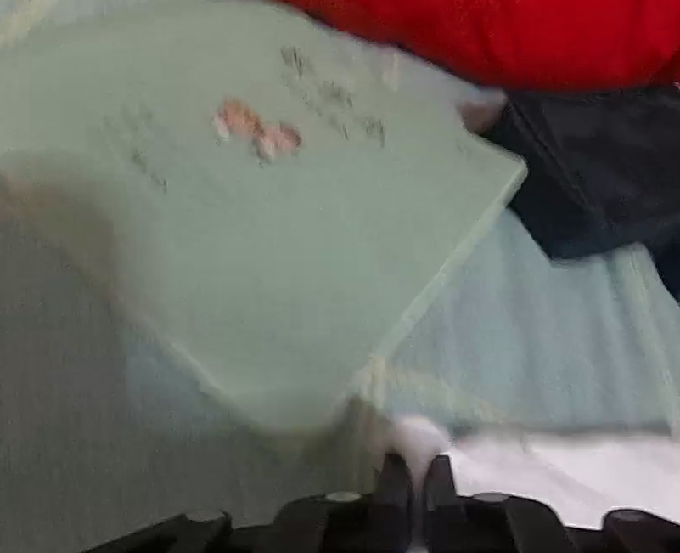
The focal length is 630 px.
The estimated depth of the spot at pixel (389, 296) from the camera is 8 in.
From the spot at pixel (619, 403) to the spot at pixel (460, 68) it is 8 in.
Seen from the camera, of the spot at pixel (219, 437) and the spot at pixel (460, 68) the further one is the spot at pixel (460, 68).
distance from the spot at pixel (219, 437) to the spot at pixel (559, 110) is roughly 10 in
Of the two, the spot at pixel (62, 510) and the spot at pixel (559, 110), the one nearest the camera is the spot at pixel (62, 510).
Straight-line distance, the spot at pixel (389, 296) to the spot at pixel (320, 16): 6 in.
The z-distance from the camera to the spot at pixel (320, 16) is 12 in.
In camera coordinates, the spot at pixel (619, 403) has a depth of 9 in.
